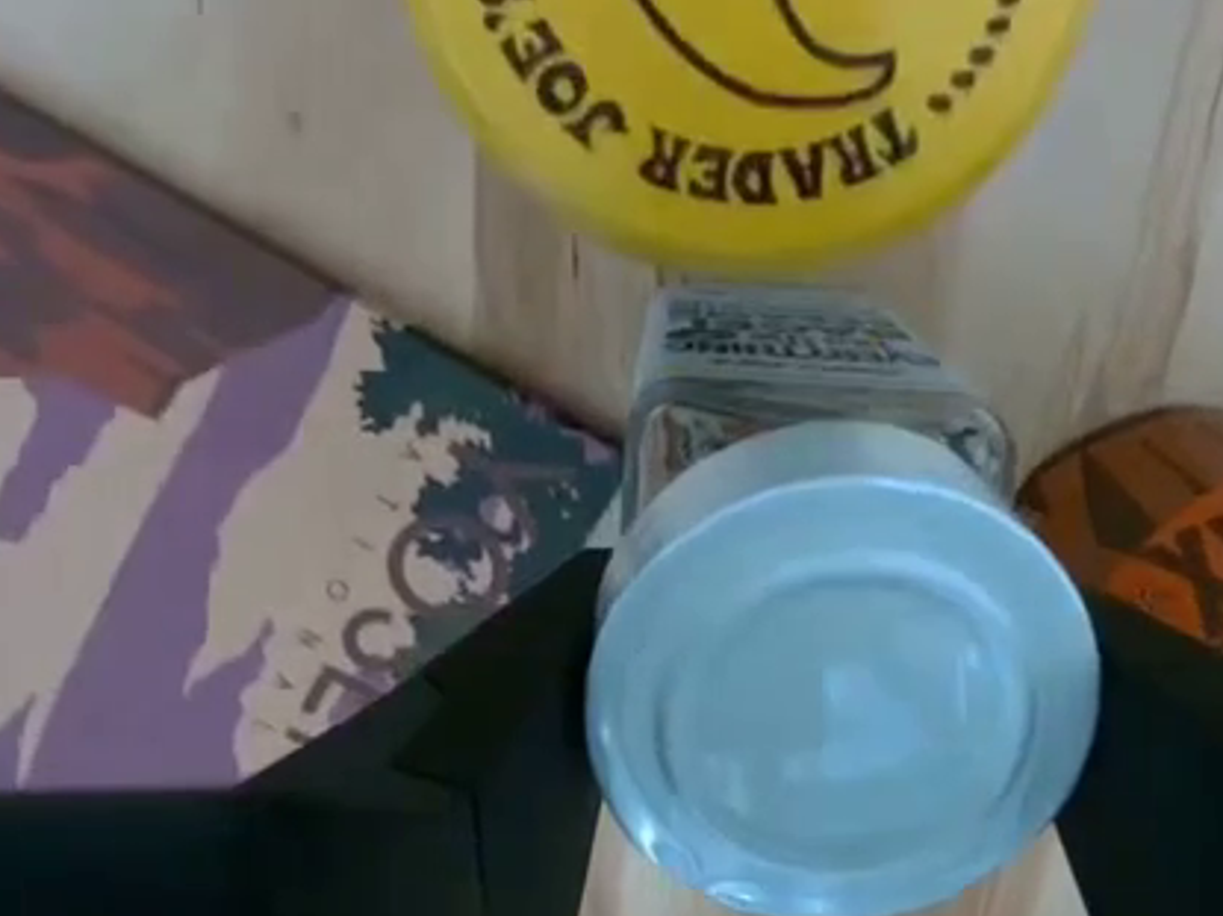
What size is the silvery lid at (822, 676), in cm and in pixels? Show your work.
True span ≈ 4.4 cm
Edges: (656, 497), (997, 864)
Apparent span = √((997 − 656)² + (864 − 497)²) = 501 px
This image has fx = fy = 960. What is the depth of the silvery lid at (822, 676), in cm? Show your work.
Distance from the camera = focal length × true span / apparent span = 960 × 4.4 / 501 = 8.4 cm
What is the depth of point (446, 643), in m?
0.19
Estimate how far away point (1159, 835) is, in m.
0.07
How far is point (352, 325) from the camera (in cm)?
16.8
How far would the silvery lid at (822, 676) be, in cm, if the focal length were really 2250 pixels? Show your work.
Distance from the camera = focal length × true span / apparent span = 2250 × 4.4 / 501 = 19.8 cm
